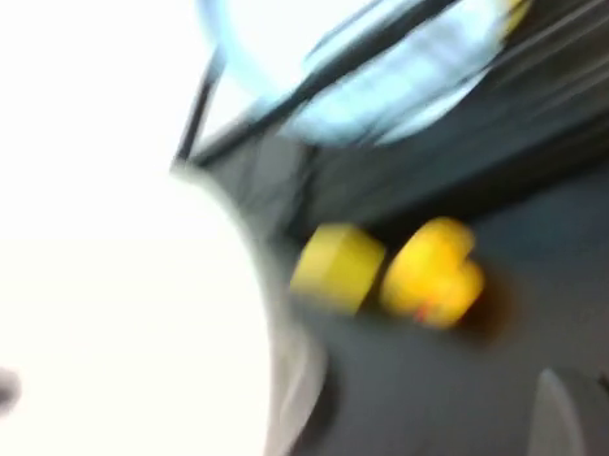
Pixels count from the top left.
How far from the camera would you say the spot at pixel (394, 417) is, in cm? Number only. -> 42.9
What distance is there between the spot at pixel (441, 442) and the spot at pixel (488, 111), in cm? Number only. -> 20.8
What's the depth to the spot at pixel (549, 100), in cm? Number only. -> 46.0
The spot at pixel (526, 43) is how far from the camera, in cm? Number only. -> 48.7
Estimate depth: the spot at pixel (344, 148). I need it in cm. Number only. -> 59.5
